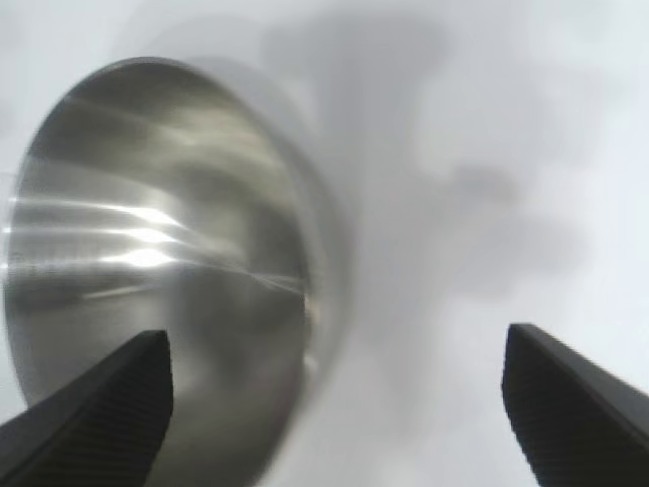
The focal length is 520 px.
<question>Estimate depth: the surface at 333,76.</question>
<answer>Approx. 0.26m</answer>
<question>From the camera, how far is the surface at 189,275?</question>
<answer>Approx. 0.29m</answer>
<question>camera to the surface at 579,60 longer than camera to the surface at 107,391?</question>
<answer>Yes</answer>
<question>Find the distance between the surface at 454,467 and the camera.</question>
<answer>Approx. 0.24m</answer>
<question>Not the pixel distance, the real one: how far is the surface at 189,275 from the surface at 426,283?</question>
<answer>Approx. 0.13m</answer>
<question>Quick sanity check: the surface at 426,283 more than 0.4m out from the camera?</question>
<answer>No</answer>
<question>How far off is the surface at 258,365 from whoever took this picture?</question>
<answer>Approx. 0.27m</answer>
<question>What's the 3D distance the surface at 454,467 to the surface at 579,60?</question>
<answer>Approx. 0.18m</answer>
